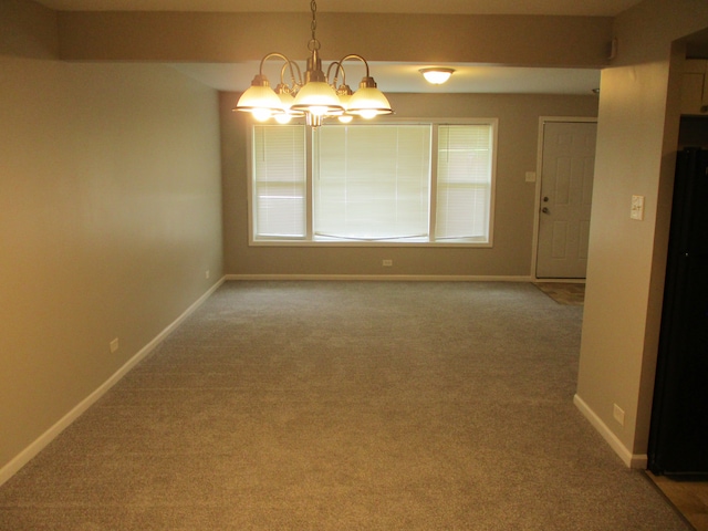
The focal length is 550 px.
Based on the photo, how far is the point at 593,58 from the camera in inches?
121

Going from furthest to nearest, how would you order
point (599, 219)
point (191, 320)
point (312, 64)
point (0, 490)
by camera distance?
point (191, 320), point (599, 219), point (0, 490), point (312, 64)

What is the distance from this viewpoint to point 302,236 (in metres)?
7.34

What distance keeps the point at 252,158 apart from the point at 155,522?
540 cm

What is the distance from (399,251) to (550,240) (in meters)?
2.00

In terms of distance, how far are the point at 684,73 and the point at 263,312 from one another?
4.25 m

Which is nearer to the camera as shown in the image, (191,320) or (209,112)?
(191,320)

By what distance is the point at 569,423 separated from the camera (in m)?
3.32

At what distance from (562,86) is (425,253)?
2597 mm

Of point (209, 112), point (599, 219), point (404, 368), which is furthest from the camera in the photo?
point (209, 112)

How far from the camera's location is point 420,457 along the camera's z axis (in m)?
2.92

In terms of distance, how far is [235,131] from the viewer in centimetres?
703

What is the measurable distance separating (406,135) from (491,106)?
1.14m

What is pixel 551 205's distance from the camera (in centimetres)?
721

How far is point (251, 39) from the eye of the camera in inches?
122

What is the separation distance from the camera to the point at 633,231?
9.31 ft

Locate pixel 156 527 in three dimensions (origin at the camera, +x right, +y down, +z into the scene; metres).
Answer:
(-0.84, 1.11, 2.33)

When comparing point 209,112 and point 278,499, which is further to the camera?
point 209,112

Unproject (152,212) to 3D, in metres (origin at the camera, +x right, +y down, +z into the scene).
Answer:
(-1.68, -0.44, 4.56)

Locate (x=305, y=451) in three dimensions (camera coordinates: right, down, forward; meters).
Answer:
(-0.26, 1.01, 2.96)

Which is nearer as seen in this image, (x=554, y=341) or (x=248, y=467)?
(x=248, y=467)

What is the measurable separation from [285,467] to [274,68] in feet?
11.8

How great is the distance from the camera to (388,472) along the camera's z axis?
109 inches
